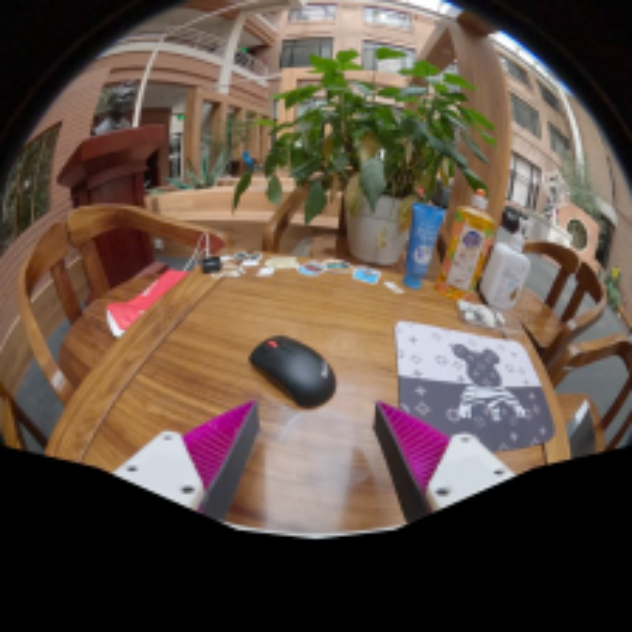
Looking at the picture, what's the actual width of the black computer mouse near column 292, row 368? Something like 52 mm.
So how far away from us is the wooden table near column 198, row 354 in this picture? It's about 274 mm away.
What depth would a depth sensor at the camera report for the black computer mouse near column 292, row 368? Roughly 239 mm.
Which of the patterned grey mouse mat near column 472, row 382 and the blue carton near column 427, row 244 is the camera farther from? My answer is the blue carton.
